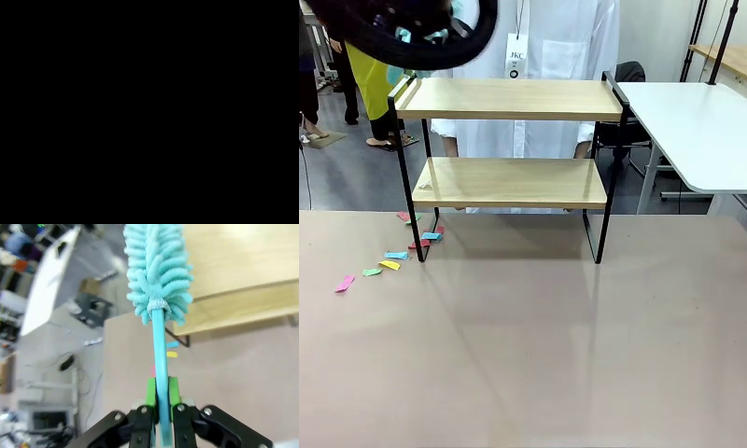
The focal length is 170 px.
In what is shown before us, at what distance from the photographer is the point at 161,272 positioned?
0.431 ft

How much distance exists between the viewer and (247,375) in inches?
19.11

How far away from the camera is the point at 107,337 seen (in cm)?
78.5

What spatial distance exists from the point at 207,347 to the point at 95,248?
308.4cm

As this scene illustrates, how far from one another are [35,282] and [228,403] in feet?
6.846

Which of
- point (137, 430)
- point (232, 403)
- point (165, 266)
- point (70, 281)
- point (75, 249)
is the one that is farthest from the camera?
point (75, 249)

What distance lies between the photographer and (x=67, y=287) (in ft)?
8.970

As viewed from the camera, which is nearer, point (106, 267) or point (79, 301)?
point (79, 301)

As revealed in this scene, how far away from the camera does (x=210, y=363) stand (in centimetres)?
55.3

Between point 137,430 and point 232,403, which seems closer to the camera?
point 137,430

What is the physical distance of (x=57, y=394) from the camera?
208.5cm

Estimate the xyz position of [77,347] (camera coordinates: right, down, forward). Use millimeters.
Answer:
(-1027, 118, 2199)

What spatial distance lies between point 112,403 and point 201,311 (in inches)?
20.69

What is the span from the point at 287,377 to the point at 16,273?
6.311 meters

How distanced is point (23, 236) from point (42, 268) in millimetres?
2362

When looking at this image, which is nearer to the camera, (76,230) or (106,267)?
(76,230)

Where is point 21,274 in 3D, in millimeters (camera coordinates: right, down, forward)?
(-4168, -2068, 3969)

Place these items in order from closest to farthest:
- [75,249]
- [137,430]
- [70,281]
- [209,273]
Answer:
[137,430]
[209,273]
[70,281]
[75,249]

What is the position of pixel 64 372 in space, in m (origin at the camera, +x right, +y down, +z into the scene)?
(-1.245, 0.477, 2.189)

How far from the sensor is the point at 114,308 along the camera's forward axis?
2.092m

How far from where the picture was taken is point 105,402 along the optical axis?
704mm

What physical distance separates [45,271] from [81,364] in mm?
1230

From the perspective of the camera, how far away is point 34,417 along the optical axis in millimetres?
1401
